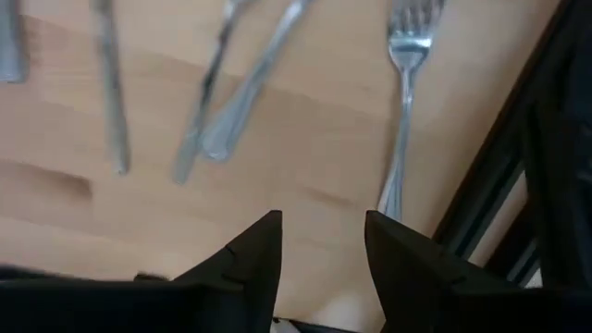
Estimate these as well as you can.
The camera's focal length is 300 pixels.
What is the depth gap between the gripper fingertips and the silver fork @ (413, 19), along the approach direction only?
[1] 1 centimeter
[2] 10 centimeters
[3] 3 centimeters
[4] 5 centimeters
[2]
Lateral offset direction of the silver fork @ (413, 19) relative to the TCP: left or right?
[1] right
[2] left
[1]
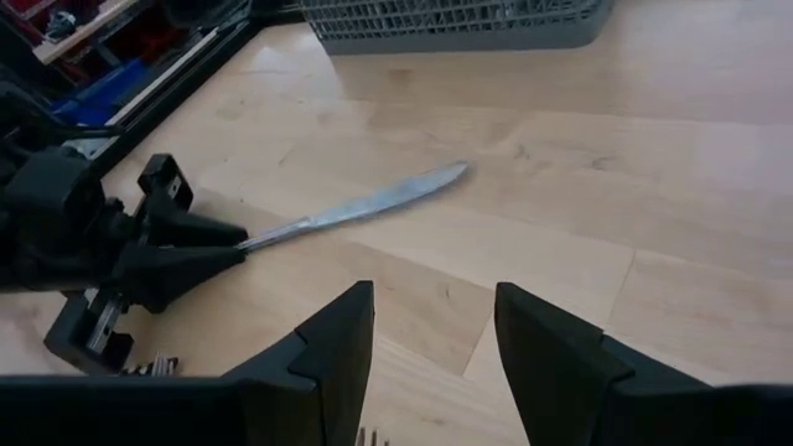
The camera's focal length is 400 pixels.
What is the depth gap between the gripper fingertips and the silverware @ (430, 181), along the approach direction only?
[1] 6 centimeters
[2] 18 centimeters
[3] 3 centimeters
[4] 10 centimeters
[2]
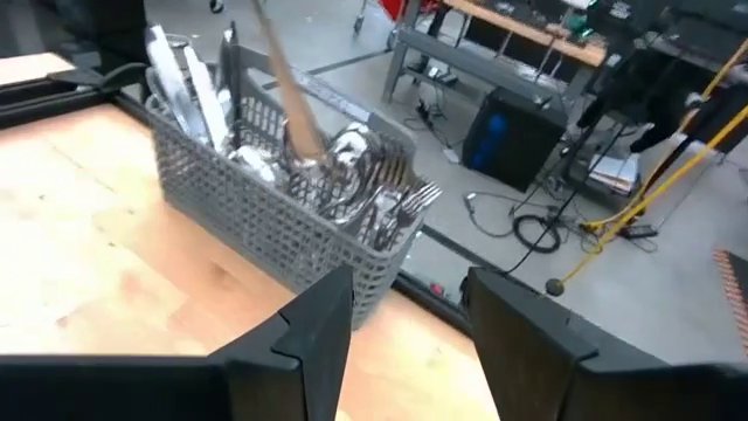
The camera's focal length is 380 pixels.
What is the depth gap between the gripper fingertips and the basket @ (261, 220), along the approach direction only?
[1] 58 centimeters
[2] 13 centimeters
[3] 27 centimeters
[3]
